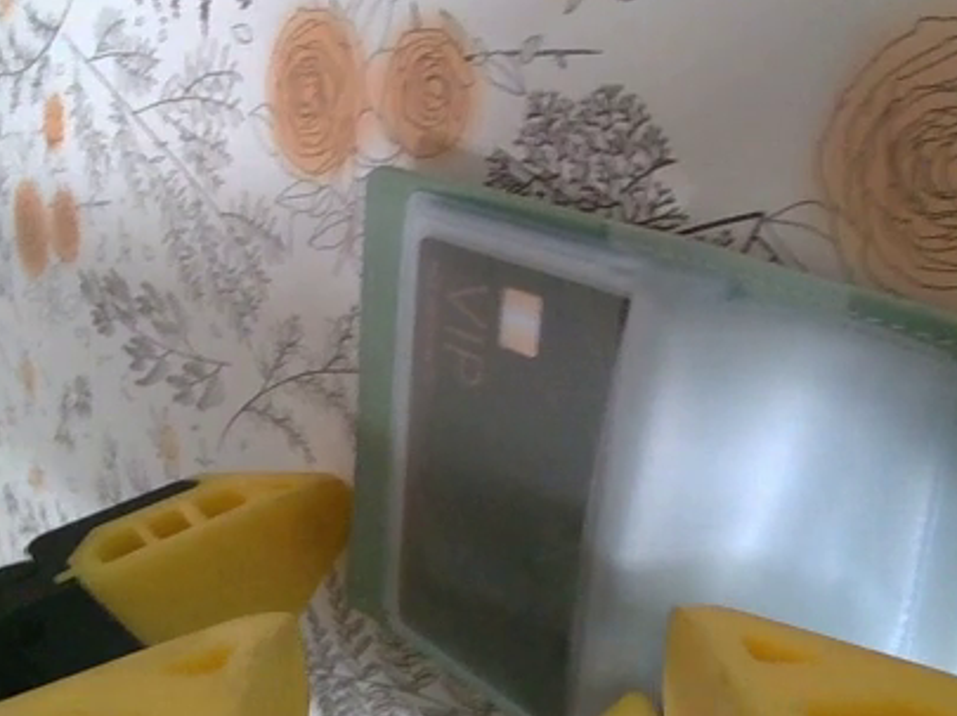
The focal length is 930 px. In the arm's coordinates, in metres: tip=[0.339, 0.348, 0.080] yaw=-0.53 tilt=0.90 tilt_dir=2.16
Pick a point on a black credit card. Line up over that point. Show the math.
Black credit card: pixel (518, 346)
Where the gripper would land: (779, 522)
Gap right in the picture ~ -0.047 m
Gap up in the picture ~ 0.021 m
Picture right, in the arm's axes = (cos(yaw), sin(yaw)) = (cos(-0.53), sin(-0.53)) = (0.863, -0.506)
Picture up, in the arm's axes = (-sin(yaw), cos(yaw)) = (0.506, 0.863)
Move = gap right * picture right + gap up * picture up = -0.047 * (0.863, -0.506) + 0.021 * (0.506, 0.863) = (-0.030, 0.042) m
Target = tip + move = (0.339, 0.348) + (-0.030, 0.042) = (0.309, 0.390) m
Length of the move = sqrt((-0.030)**2 + 0.042**2) = 0.052 m
Lined up before the move (within 0.02 m)? 0.052 >= 0.02, so no
